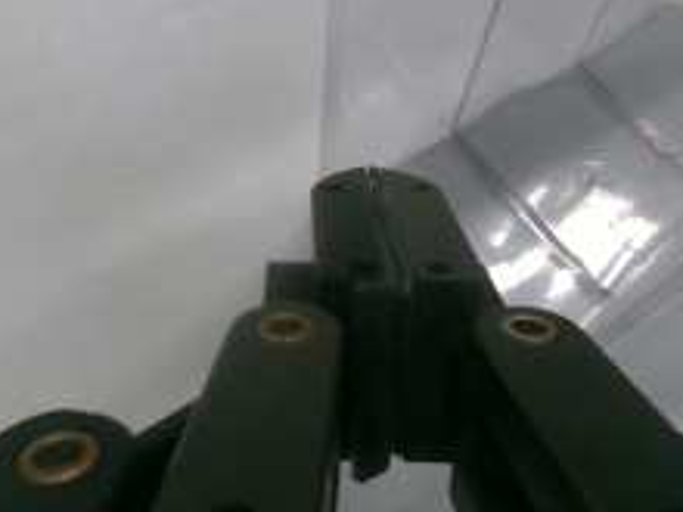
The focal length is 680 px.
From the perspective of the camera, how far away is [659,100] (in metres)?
0.173

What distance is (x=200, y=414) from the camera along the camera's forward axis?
6.6 centimetres

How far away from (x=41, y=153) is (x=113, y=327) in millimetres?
47

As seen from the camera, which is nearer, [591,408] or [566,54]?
[591,408]

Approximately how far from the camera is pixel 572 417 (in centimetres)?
6.6

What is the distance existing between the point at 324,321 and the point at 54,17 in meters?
0.131

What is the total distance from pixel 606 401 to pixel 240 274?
86 millimetres

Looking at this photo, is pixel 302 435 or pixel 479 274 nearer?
pixel 302 435

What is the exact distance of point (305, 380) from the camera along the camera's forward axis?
0.234 feet

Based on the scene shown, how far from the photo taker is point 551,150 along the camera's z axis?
16.3 cm

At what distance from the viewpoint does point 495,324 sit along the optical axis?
8.2 cm

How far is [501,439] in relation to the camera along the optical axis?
0.236 ft

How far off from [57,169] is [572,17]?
0.451 ft

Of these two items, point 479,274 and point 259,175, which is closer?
point 479,274

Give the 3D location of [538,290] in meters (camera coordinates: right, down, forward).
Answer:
(0.040, 0.007, 0.139)

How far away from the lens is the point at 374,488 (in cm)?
12.0

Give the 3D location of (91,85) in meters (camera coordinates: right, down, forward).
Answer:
(-0.059, -0.040, 0.160)

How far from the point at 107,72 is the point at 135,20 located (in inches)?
0.72

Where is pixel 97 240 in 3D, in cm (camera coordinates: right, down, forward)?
(-5.1, -0.3, 14.0)

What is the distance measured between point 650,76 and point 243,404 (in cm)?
15.4

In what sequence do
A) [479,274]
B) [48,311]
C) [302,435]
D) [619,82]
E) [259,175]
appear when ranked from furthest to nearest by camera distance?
[619,82]
[259,175]
[48,311]
[479,274]
[302,435]

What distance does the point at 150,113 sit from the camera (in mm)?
157

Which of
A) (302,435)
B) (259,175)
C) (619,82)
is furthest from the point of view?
(619,82)
